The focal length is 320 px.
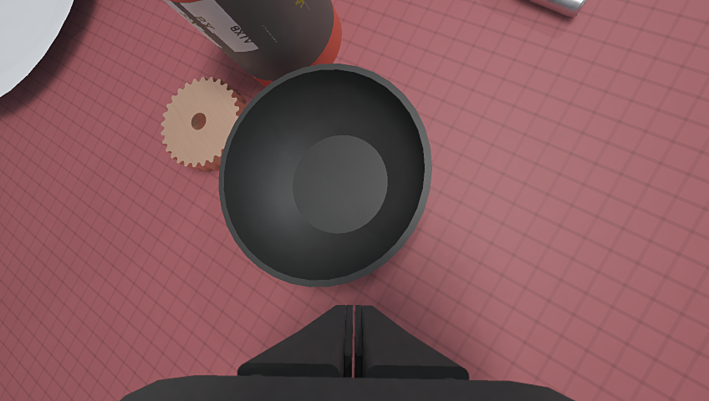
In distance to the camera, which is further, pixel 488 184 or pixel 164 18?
pixel 164 18

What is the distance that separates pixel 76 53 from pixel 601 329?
39.1cm

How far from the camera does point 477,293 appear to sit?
0.516 feet

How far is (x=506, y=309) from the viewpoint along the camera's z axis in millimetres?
153

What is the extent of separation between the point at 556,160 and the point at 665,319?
0.264ft

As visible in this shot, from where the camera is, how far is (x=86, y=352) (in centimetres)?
21.7

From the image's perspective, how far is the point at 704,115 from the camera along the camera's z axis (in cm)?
14.2

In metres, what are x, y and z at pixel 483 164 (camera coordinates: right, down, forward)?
(0.066, -0.018, 0.164)

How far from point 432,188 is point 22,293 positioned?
0.306 metres

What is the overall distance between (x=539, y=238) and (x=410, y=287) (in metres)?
0.067

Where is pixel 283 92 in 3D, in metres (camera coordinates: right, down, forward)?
(-0.036, -0.055, 0.164)

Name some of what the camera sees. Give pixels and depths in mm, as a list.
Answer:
- gear (192, 119): 200 mm
- bowl (325, 175): 182 mm

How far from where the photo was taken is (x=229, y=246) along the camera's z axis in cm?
19.8

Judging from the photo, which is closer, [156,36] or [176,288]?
[176,288]

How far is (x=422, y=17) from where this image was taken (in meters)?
0.182

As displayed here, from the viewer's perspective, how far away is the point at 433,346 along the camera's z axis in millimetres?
160

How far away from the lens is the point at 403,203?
0.520ft

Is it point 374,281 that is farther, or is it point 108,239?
point 108,239
